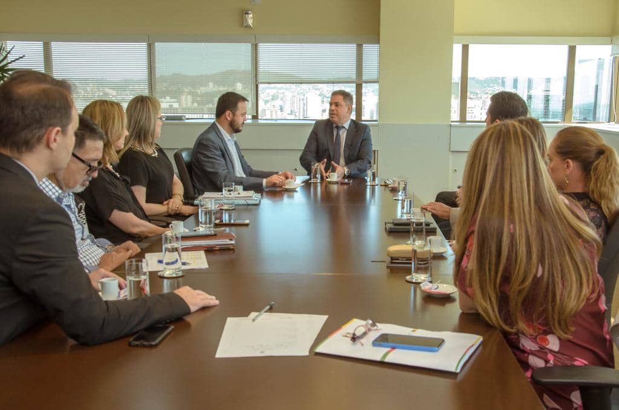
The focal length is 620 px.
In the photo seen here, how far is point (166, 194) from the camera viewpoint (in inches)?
170

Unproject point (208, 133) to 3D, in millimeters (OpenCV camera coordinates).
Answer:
(-783, -552, 4809)

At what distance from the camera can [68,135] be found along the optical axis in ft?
5.23

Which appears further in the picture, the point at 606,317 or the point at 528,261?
the point at 606,317

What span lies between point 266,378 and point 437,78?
238 inches

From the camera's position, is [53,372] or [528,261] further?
[528,261]

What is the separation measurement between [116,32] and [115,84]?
60 centimetres

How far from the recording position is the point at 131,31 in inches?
285

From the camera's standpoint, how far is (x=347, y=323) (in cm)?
165

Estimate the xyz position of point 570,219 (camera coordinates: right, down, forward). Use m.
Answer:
(0.71, 0.04, 1.67)

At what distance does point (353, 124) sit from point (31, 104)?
14.3 ft

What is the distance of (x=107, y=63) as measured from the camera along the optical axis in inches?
290

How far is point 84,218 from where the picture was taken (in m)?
3.09

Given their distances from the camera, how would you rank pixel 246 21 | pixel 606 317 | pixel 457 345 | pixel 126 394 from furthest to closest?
pixel 246 21 → pixel 606 317 → pixel 457 345 → pixel 126 394

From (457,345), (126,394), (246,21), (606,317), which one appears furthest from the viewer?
(246,21)

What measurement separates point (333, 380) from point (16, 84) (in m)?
1.06

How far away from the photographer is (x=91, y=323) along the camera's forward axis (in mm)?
1476

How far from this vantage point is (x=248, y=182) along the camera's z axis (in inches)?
181

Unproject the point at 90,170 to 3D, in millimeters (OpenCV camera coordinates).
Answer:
(-876, -139, 2471)

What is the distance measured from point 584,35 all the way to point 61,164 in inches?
279

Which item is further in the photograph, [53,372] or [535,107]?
[535,107]

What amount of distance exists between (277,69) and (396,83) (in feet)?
4.75

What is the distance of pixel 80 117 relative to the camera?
2.79 metres
